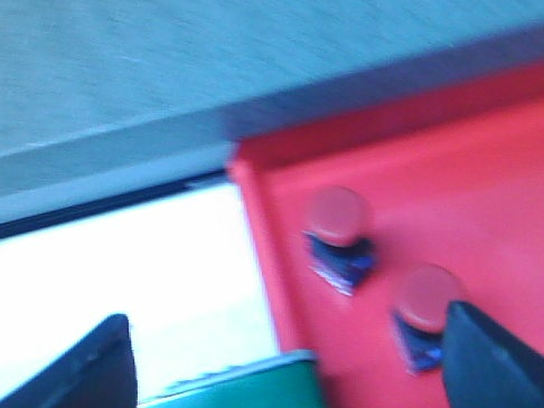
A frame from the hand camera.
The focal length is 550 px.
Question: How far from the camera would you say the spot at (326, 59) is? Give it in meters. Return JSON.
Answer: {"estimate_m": 0.377}

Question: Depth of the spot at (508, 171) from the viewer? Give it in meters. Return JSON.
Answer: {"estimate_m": 0.421}

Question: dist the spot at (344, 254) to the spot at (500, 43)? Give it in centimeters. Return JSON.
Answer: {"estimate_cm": 18.2}

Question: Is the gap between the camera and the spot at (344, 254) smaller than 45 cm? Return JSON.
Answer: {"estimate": true}

